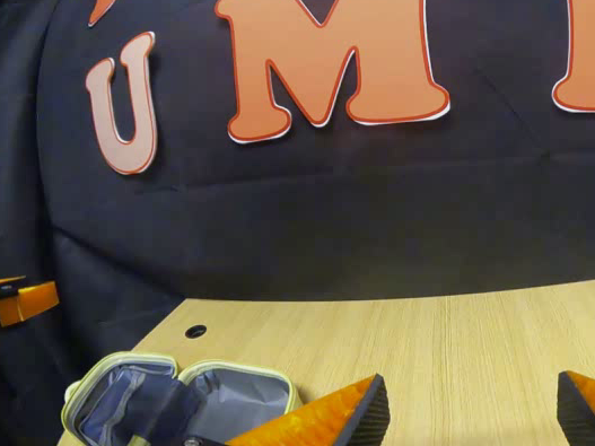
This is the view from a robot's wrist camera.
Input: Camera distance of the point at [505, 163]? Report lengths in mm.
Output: 460
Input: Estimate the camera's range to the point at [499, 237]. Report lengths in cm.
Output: 52.1
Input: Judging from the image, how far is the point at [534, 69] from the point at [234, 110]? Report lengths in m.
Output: 0.467
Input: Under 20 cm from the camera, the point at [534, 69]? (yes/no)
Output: No
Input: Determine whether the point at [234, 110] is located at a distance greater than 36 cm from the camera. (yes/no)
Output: Yes
